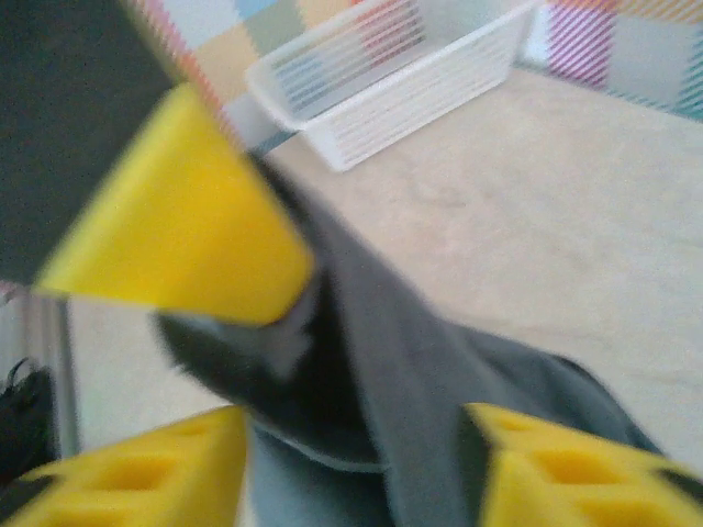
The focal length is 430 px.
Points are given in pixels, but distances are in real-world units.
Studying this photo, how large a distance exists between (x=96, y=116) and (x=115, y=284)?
0.024 meters

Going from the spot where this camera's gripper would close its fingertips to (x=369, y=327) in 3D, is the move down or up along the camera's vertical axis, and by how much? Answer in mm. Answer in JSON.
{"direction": "up", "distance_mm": 21}

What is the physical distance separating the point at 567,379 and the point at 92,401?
1.504 feet

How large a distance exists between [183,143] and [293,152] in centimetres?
60.9

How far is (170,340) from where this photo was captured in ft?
0.271

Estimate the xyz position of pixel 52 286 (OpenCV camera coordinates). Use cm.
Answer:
(-4.1, 0.3, 5.9)

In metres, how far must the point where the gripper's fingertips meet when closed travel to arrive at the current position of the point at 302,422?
0.013

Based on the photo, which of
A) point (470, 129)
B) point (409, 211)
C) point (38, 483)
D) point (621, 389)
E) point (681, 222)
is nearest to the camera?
point (38, 483)

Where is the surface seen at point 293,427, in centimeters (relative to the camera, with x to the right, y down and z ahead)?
(-1.2, 3.7, 9.7)

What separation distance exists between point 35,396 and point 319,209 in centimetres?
54.0

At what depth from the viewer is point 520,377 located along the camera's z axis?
304 mm

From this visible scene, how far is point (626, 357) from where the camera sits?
319 mm

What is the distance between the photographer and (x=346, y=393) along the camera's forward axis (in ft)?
0.332

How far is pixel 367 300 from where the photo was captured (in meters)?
0.098

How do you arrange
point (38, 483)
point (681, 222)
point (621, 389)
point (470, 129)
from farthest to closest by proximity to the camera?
1. point (470, 129)
2. point (681, 222)
3. point (621, 389)
4. point (38, 483)

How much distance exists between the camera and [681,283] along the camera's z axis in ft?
1.117

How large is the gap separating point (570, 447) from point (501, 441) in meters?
0.011

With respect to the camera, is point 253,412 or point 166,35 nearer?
point 253,412

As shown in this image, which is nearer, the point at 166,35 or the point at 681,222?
the point at 681,222

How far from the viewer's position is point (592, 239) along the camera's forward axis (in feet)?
1.281

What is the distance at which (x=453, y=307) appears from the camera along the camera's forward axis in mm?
392

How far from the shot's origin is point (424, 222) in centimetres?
47.2

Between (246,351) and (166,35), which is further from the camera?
(166,35)

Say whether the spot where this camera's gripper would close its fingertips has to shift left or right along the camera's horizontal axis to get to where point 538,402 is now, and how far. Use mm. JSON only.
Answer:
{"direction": "right", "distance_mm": 128}

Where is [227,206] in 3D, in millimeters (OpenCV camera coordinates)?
(-18, -9, 67)

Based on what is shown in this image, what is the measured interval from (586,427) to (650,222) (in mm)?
220

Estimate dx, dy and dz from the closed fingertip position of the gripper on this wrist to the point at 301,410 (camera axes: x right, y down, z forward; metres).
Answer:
(-0.012, -0.002, 0.005)
